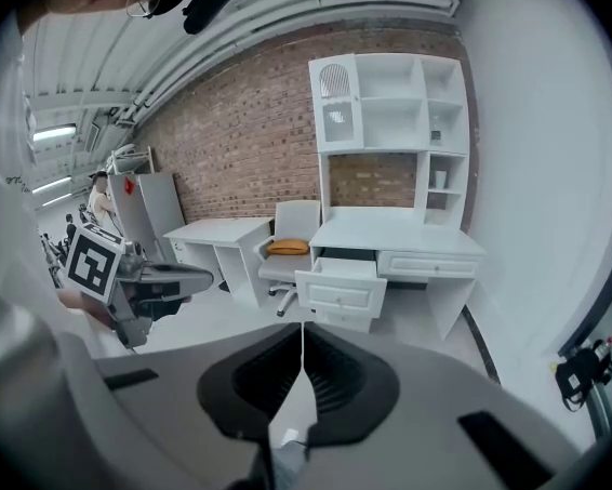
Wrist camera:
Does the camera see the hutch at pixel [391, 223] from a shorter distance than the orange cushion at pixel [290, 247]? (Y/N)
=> Y
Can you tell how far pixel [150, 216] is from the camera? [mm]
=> 1549
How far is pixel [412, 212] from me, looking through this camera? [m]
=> 1.14
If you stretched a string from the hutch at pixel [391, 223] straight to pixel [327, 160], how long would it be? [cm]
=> 68
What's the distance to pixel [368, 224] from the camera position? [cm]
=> 109
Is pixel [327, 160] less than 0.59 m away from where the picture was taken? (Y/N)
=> N
